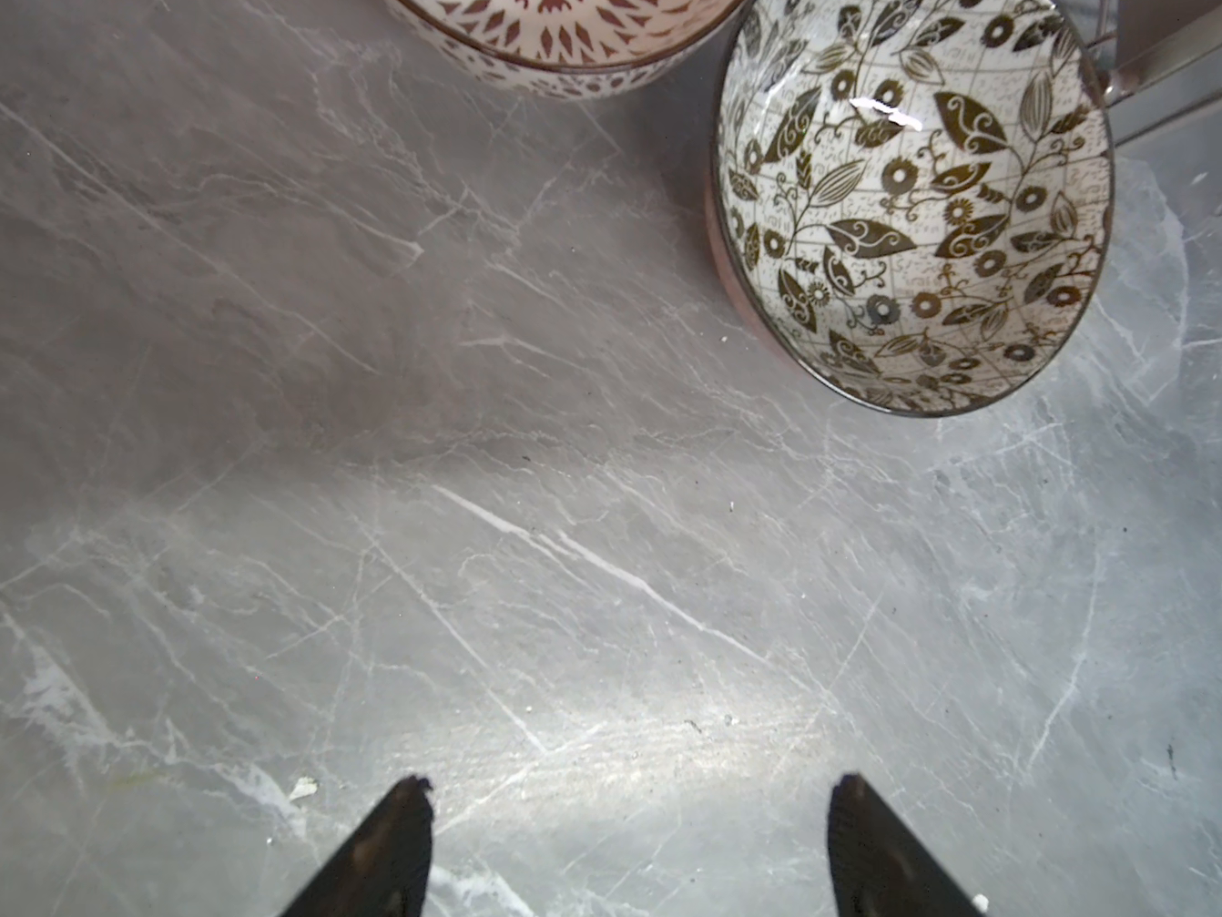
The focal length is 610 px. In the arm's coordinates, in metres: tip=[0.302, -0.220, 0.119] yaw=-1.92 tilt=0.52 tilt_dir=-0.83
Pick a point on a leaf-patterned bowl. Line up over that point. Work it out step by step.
Leaf-patterned bowl: at (911, 180)
Where the gripper would land: (553, 632)
Offset right in the picture ≈ 0.118 m
Offset up in the picture ≈ 0.138 m
Picture right, in the arm's axes = (cos(yaw), sin(yaw)) = (cos(-1.92), sin(-1.92)) = (-0.342, -0.940)
Picture up, in the arm's axes = (-sin(yaw), cos(yaw)) = (0.940, -0.342)
Move = offset right × picture right + offset up × picture up = 0.118 × (-0.342, -0.940) + 0.138 × (0.940, -0.342) = (0.089, -0.158) m
Target = tip + move = (0.302, -0.220) + (0.089, -0.158) = (0.391, -0.378) m
Length of the move = √(0.089² + (-0.158)²) = 0.181 m
Lined up before moving (within 0.02 m)? 0.181 ≥ 0.02, so no
